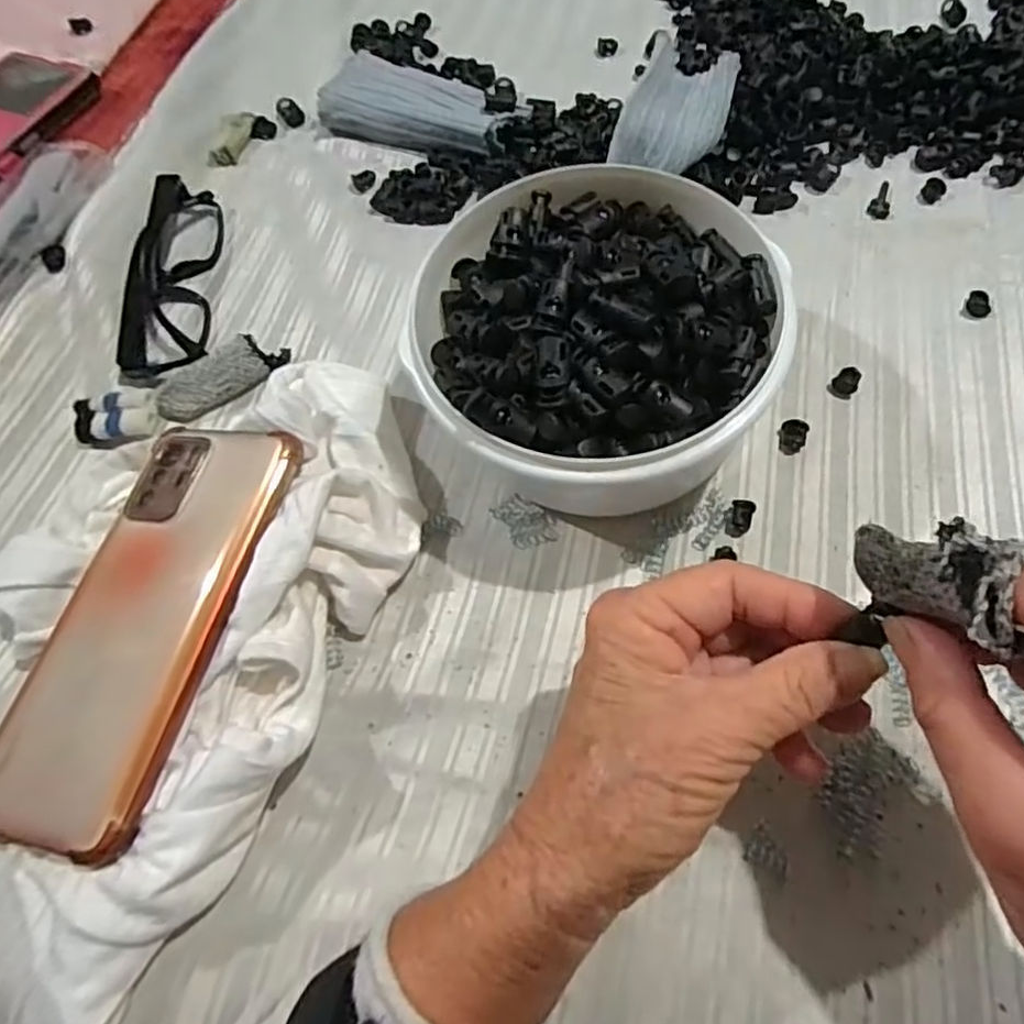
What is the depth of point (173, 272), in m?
0.368
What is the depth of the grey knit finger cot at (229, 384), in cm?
35.2
